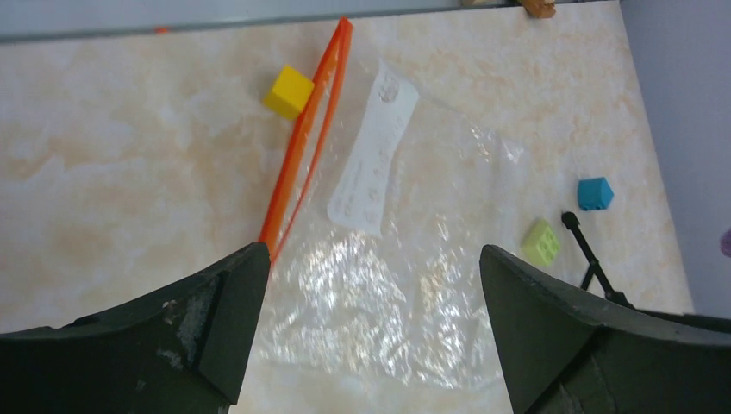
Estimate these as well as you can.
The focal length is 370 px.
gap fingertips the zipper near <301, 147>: 15.0 cm
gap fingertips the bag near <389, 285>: 18.1 cm
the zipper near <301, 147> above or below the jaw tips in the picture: above
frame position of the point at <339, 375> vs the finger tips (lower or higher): lower
